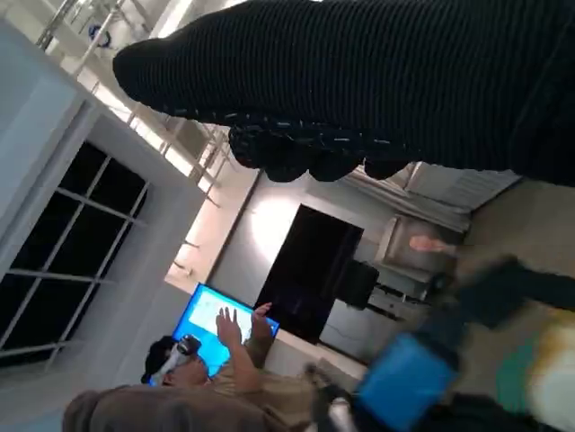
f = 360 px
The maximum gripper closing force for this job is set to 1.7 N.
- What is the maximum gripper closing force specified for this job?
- 1.7 N
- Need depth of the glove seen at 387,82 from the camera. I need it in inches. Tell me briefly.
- Looks like 2.7 inches.
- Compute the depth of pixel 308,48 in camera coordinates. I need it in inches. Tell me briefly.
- Close to 2.8 inches.
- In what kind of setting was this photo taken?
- The photo was taken indoors, in a room with pale walls and an overhead metal framework.
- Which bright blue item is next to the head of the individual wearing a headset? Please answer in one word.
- Screen
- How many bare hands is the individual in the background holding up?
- Two hands
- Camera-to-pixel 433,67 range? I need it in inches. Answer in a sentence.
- The depth is 2.5 inches.
